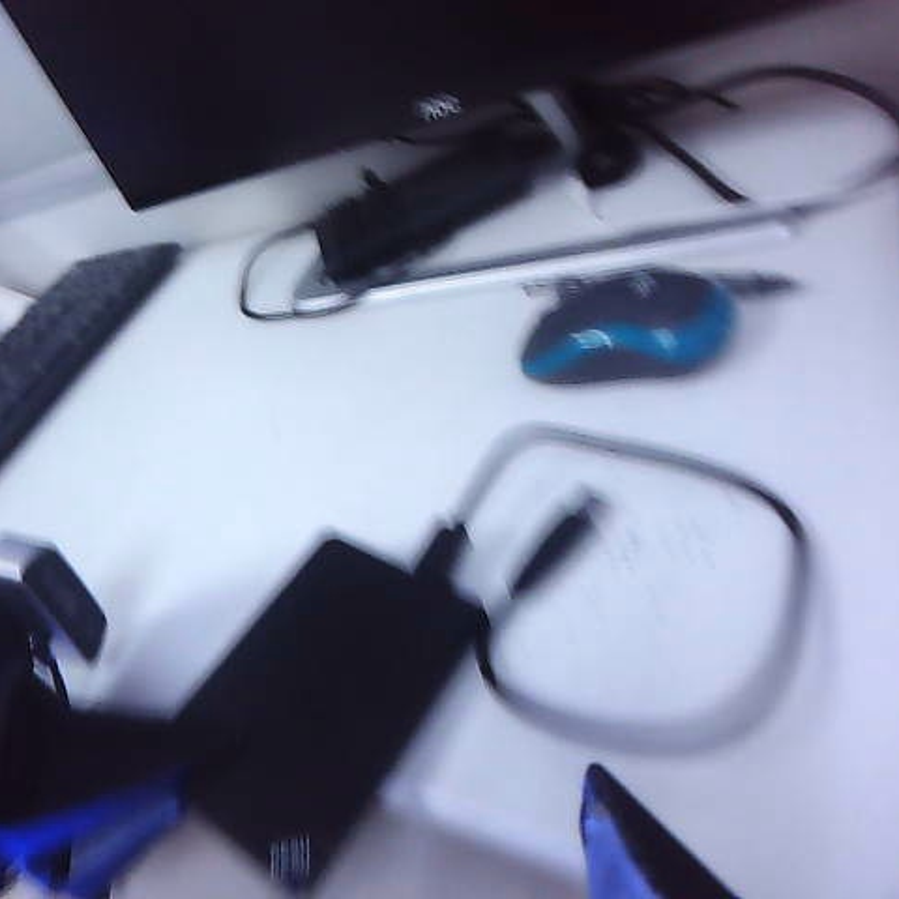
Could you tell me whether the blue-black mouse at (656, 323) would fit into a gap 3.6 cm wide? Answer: Nope.
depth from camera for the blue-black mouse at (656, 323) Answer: 0.365 m.
